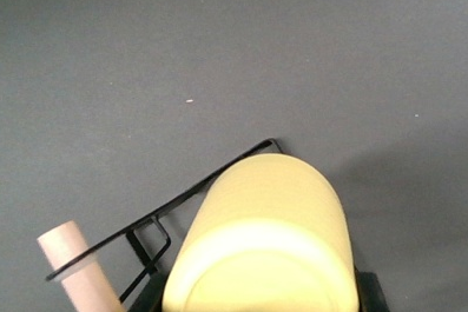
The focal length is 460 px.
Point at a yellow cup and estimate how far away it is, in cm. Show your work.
Position in the image: (262, 296)
Opposite edges: (165, 297), (353, 273)
Apparent size = √((353 − 165)² + (297 − 273)²) = 190 px
Real size ≈ 5.8 cm
Distance = focal length × real size / apparent size = 460 × 5.8 / 190 = 14.0 cm
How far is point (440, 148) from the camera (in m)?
0.320
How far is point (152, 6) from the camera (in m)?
0.333
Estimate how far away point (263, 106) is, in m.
0.329
